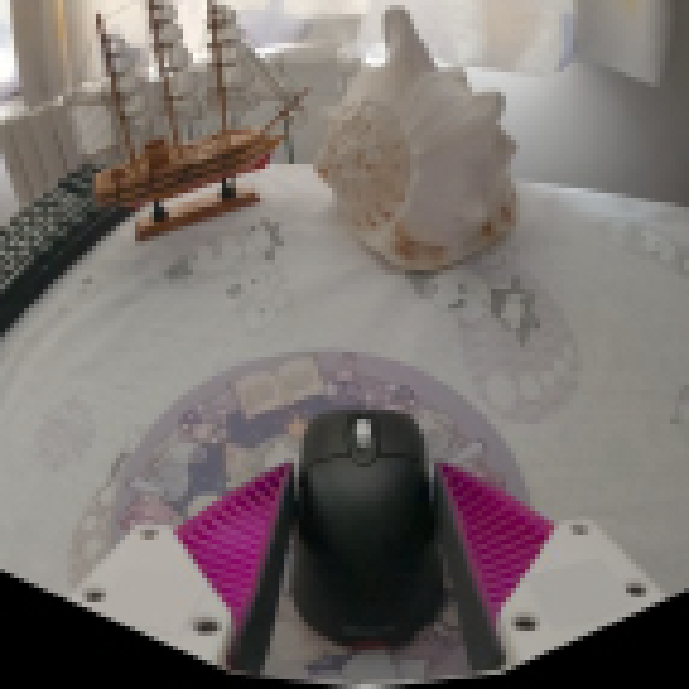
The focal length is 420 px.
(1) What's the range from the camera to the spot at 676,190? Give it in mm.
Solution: Around 558mm.
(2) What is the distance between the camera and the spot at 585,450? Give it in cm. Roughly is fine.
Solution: 22cm from the camera.
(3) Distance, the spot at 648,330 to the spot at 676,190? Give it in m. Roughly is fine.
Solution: Roughly 0.54m.
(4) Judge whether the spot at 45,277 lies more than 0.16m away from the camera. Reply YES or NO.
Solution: YES
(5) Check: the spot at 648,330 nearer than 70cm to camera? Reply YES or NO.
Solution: YES
